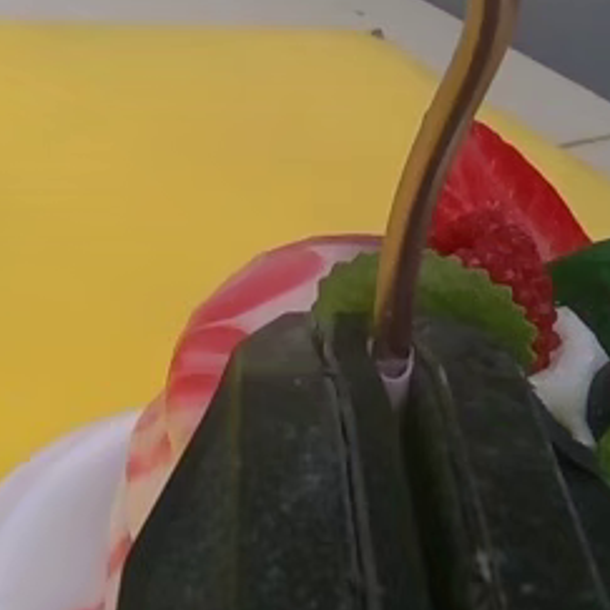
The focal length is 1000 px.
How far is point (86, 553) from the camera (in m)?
0.15
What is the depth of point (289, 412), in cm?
6.9
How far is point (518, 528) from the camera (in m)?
0.06
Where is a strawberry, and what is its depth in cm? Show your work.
Location: (485, 242)
Edges: (461, 217), (556, 333)
Size in pixels = sqrt((556 - 461)^2 + (333 - 217)^2) = 150 px
True size ≈ 1.8 cm
Distance from the camera = focal length * true size / size in pixels = 1000 * 1.8 / 150 = 12.0 cm
